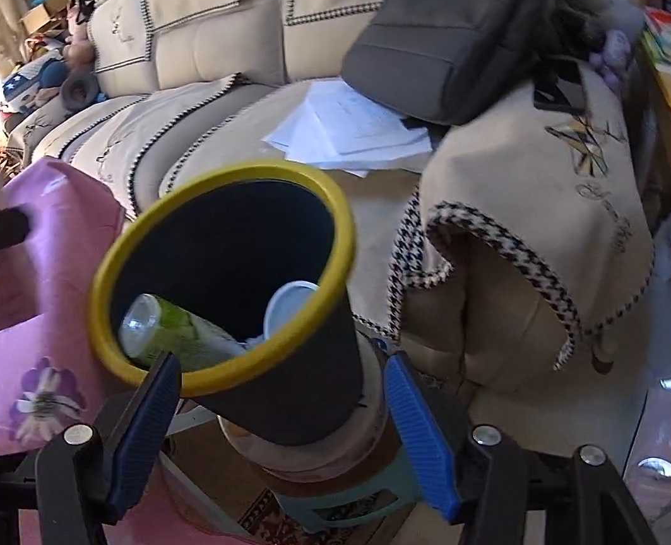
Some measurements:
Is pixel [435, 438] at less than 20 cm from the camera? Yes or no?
Yes.
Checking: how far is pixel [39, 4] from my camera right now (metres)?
1.458 m.
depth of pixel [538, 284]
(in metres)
0.320 m.
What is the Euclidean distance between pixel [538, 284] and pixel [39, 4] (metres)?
2.870 m.
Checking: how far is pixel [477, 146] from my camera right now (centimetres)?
41.7 cm.
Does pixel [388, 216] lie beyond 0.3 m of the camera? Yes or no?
Yes.
